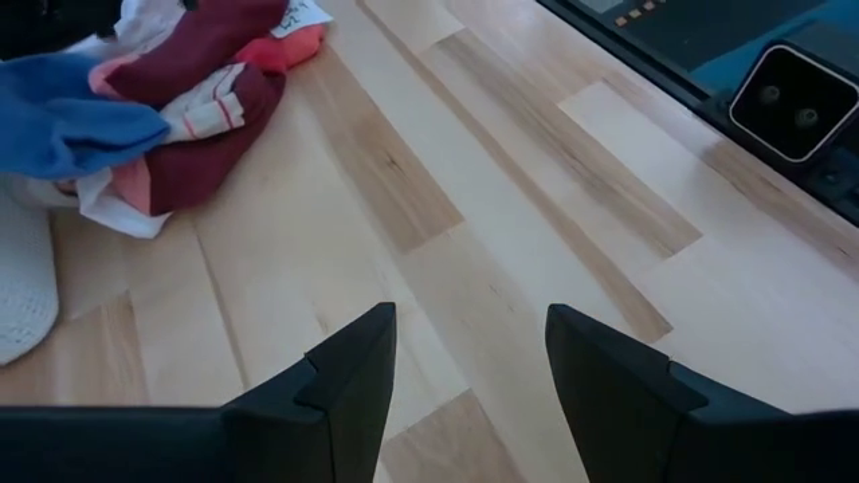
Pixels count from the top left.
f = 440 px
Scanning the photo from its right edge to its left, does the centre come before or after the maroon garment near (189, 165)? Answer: before
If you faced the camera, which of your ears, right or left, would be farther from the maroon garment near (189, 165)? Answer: left
